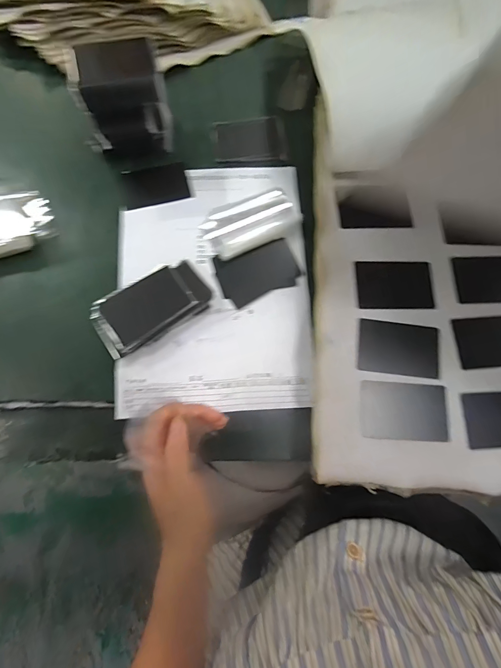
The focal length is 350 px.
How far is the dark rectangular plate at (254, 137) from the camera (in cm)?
44.5
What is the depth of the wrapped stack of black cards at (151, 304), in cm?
36.7
